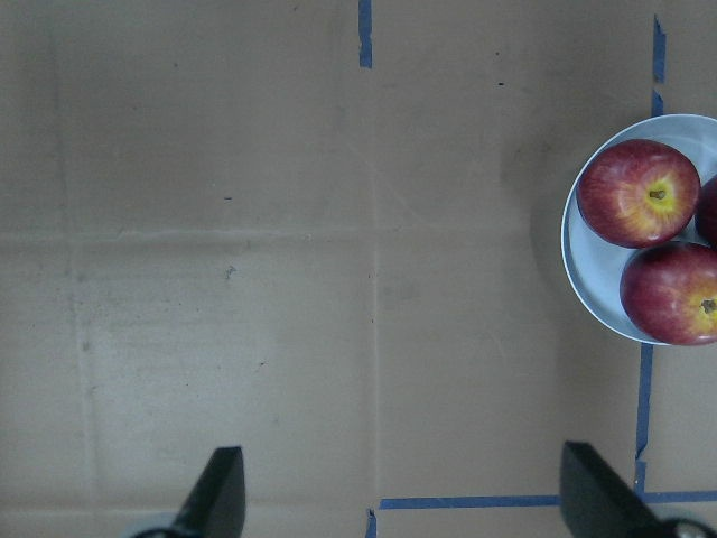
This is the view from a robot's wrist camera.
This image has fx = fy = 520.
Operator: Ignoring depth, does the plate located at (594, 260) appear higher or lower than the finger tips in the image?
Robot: higher
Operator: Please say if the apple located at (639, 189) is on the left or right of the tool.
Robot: right
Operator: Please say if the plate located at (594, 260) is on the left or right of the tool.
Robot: right
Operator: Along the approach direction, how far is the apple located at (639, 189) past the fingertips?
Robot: around 0.21 m
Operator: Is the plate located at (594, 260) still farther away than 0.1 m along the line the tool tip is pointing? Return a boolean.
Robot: true
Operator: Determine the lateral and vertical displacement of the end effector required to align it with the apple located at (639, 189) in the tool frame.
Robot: right: 0.18 m; up: 0.09 m
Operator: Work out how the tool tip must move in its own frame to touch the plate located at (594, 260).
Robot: right: 0.18 m; up: 0.04 m; forward: 0.27 m
